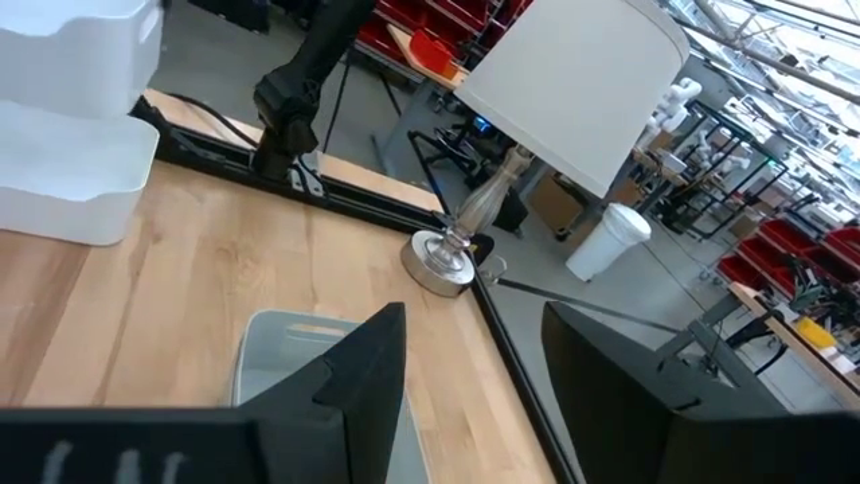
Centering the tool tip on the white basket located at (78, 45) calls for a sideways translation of 25.1 centimeters to the left.
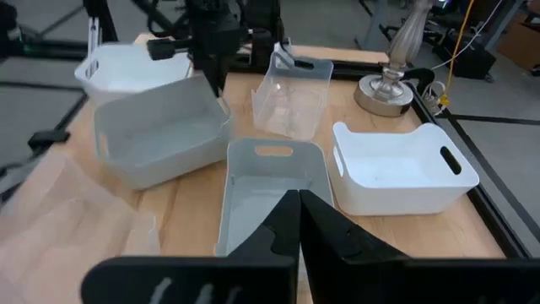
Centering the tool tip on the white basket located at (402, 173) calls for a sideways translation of 21.8 centimeters to the right.
